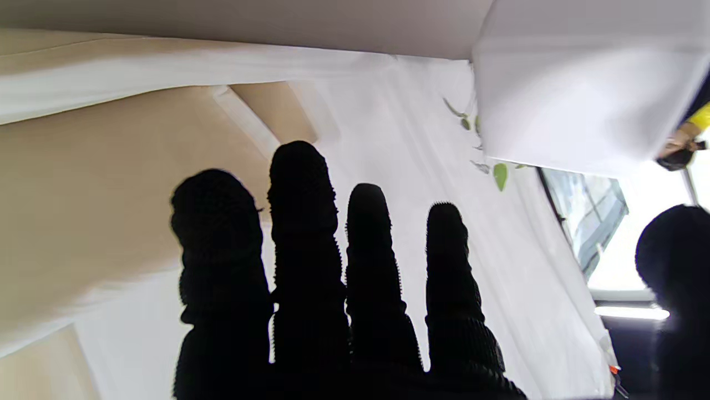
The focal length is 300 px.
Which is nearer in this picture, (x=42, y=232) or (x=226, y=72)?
(x=42, y=232)

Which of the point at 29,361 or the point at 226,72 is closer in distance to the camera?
the point at 29,361

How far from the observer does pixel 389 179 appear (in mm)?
561

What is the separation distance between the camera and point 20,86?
0.298 metres

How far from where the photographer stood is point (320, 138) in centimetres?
49.6

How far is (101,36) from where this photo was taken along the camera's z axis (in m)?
0.347

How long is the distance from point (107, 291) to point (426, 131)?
1.944 feet

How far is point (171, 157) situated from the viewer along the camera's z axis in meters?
0.354

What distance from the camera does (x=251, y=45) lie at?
456 mm

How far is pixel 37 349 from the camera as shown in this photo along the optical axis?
261mm

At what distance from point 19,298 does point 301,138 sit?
0.349 meters

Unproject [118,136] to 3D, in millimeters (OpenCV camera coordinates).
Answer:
(-269, -66, 331)

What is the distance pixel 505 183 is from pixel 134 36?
814 millimetres

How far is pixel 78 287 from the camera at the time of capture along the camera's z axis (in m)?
0.280

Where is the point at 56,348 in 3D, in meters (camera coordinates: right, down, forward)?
(-0.276, 0.137, 0.269)

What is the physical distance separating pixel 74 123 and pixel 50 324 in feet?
0.652

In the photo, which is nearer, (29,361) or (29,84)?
(29,361)

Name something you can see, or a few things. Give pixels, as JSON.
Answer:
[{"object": "white cap", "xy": [582, 83]}]
